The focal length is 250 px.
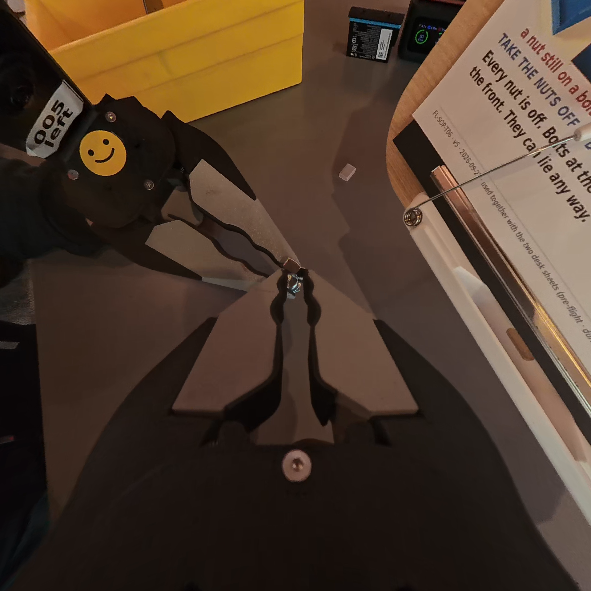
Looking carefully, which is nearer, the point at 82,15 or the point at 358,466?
the point at 358,466

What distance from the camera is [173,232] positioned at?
0.514 ft

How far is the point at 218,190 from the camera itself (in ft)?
0.51

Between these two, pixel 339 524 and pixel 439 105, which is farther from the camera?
pixel 439 105

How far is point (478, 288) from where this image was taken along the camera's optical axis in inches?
5.70

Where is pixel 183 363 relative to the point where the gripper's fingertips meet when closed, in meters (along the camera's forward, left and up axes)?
(-0.076, 0.034, -0.035)

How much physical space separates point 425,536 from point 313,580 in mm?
19

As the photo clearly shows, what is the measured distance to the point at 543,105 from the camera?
112mm

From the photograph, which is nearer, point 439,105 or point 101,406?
point 439,105

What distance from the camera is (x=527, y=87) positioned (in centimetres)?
11.5

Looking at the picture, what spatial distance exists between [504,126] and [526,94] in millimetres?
13

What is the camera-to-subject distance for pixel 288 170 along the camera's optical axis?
0.906ft

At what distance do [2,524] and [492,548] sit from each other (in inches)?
18.29

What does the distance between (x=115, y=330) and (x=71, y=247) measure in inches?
3.97

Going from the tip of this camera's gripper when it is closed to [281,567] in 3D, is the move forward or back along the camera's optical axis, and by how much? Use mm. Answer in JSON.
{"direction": "back", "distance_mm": 115}

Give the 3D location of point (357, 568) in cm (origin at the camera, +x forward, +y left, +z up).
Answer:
(3.8, -1.0, -4.2)

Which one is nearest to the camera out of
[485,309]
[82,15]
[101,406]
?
[485,309]

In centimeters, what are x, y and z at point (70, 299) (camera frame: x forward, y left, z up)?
(26.9, 24.4, -0.5)

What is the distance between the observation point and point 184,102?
0.898ft

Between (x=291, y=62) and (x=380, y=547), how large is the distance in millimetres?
373

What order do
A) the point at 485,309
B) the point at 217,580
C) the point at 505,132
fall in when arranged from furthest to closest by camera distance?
the point at 485,309, the point at 505,132, the point at 217,580

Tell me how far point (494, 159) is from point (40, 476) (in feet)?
1.77

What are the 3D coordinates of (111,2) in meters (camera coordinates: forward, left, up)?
(0.314, 0.233, 0.371)

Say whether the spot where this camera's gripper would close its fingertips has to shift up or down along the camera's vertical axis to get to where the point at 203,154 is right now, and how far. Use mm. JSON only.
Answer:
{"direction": "up", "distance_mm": 74}

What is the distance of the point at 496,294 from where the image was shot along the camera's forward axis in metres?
0.14

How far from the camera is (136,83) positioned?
24.1 centimetres

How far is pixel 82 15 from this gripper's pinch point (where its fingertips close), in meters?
0.47
